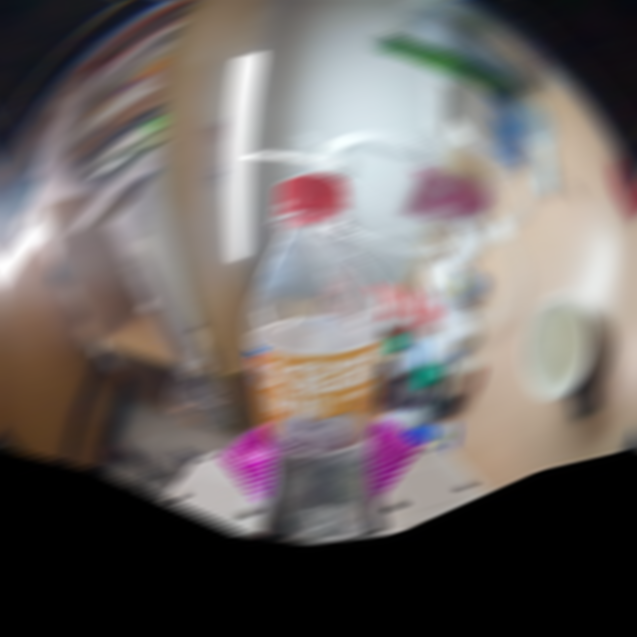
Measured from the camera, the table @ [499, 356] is thirty-two centimetres away.
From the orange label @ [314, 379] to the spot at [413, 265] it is fifty-six centimetres.
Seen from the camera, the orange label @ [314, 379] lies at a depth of eight centimetres.
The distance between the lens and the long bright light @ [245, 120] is twenty-four centimetres.
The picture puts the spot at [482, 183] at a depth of thirty-seven centimetres.
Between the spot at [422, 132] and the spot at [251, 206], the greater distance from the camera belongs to the spot at [251, 206].
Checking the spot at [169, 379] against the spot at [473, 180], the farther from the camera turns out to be the spot at [169, 379].
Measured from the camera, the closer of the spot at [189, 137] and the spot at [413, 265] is the spot at [189, 137].
